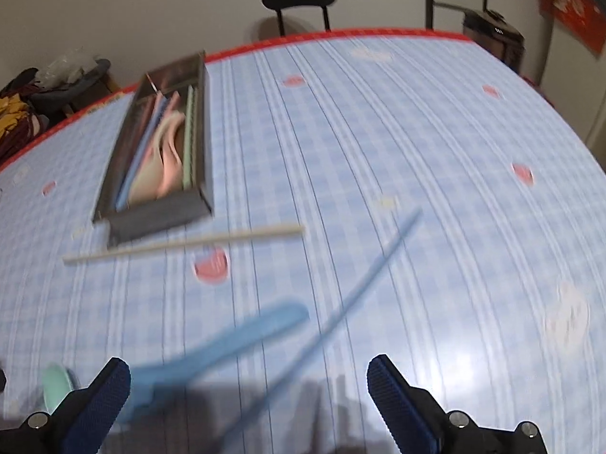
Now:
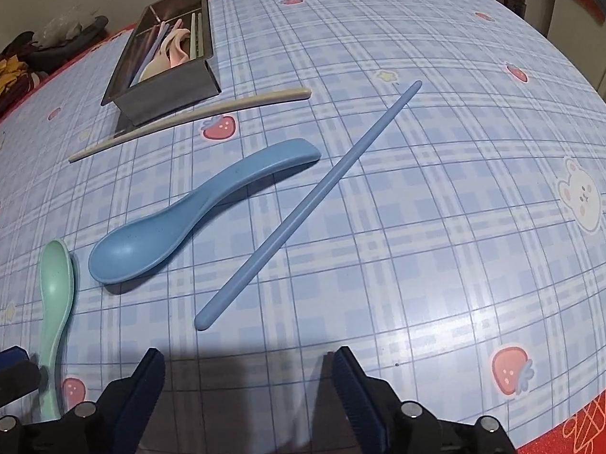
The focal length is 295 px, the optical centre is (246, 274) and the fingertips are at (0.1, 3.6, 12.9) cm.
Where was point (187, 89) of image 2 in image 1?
[179, 213]
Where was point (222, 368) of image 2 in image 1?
out of view
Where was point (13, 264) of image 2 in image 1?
[14, 358]
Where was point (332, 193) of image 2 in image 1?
[316, 359]
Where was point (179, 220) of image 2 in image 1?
[172, 379]
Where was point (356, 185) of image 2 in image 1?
[340, 351]
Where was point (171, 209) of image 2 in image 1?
[164, 367]
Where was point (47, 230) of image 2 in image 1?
[45, 337]
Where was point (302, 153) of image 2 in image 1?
[290, 320]
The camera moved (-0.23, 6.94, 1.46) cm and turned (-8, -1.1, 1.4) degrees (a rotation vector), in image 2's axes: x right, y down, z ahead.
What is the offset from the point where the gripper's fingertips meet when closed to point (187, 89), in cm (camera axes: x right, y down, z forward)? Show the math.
In image 1: (179, 213)
Lens distortion: too large to triangulate
Estimated depth ≈ 19.4 cm
Right of the camera ≈ -4.6 cm
Down from the camera ≈ -14.4 cm
Offset = (right, down, depth) - fingertips = (-4.6, -14.4, 19.4) - (0.1, 3.6, 12.9) = (-4.7, -18.0, 6.5) cm
Between the fingers? no
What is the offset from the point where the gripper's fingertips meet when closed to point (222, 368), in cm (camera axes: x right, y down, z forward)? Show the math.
In image 1: out of view, so can't triangulate
Estimated depth ≈ 14.0 cm
Right of the camera ≈ -1.2 cm
Down from the camera ≈ 4.7 cm
Offset = (right, down, depth) - fingertips = (-1.2, 4.7, 14.0) - (0.1, 3.6, 12.9) = (-1.3, 1.1, 1.1) cm
Between the fingers? maybe
